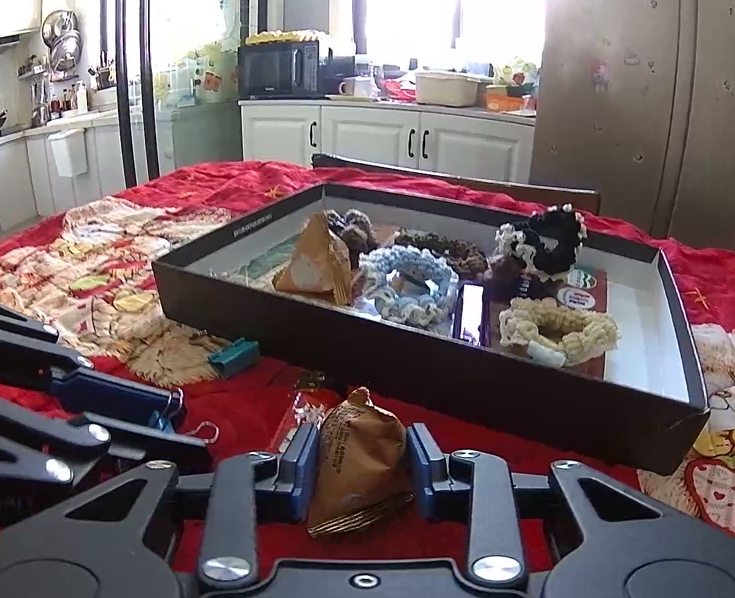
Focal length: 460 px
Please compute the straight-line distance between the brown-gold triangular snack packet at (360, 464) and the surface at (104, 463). 3.2 in
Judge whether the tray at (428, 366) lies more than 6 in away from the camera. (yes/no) yes
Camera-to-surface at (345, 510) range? 4.9 in
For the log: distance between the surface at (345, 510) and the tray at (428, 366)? 3.7 in
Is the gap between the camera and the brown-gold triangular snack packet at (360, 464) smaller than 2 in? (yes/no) no
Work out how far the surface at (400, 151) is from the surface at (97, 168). 74.5 in
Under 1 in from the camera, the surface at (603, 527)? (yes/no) no
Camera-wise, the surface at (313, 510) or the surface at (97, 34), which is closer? the surface at (313, 510)
